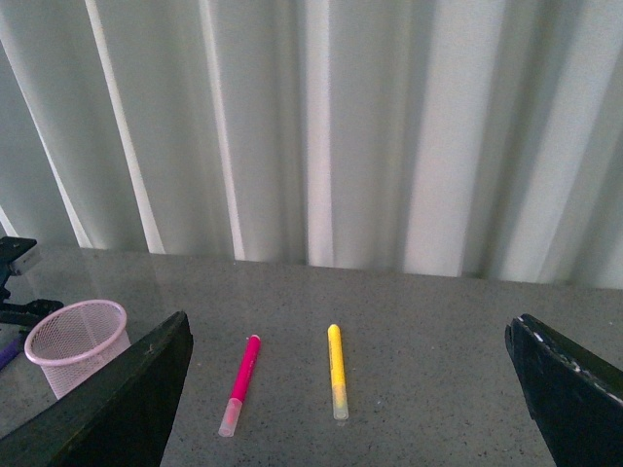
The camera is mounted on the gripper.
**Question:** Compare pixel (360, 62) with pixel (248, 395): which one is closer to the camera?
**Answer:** pixel (248, 395)

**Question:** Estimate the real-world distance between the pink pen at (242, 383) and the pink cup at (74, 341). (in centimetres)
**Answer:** 18.4 cm

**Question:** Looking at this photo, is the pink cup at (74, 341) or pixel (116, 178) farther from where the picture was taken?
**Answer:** pixel (116, 178)

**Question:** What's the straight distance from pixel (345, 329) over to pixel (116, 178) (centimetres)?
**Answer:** 48.6 cm

